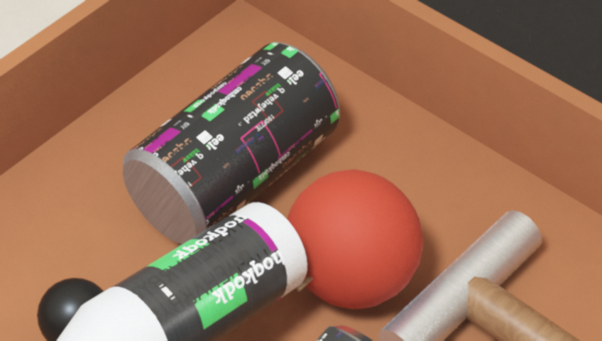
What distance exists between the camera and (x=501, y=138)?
0.849 m

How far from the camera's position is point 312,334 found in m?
0.774

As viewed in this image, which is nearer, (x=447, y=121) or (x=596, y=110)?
(x=596, y=110)

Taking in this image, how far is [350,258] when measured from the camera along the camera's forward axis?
0.733 m

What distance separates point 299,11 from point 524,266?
23.3 centimetres

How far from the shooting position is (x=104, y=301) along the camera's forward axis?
2.213ft

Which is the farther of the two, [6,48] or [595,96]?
[6,48]

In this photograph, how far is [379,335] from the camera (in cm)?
75.6

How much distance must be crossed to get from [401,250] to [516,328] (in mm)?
74

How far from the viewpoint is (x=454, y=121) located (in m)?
0.871

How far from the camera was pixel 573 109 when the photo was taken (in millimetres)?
789

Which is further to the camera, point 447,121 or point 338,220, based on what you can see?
point 447,121

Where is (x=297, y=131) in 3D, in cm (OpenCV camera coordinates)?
(-0.2, -2.3, 81.2)

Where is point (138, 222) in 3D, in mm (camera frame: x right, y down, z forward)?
(-95, 31, 828)

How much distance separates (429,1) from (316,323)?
1.609 feet

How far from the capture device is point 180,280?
68.9 cm

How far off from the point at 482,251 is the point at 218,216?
14.7 centimetres
